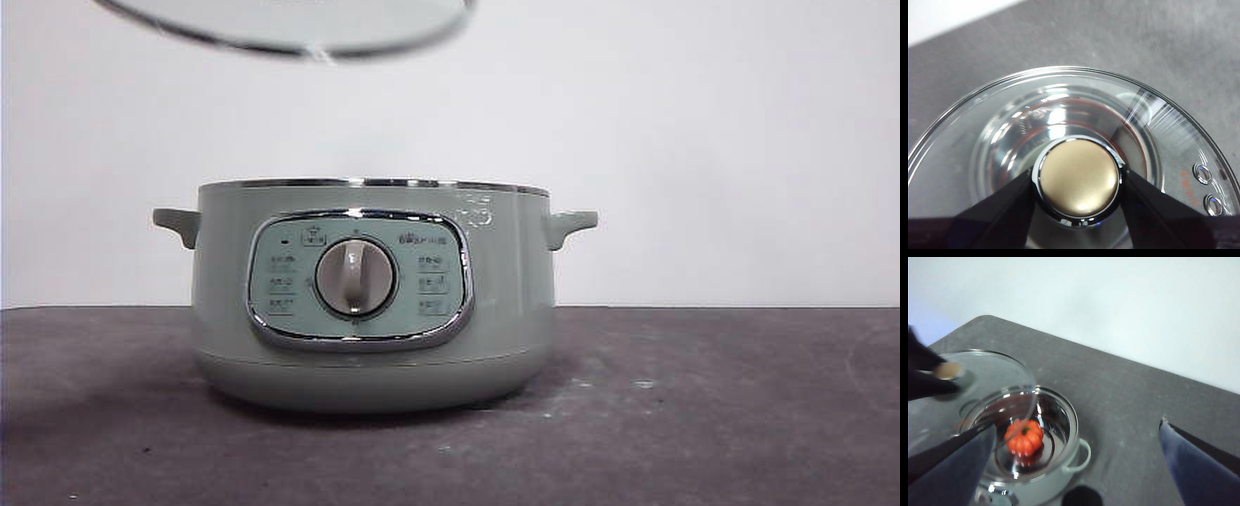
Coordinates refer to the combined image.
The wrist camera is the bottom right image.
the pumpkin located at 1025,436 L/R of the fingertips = left
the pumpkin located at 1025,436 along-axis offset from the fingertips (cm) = 30.1
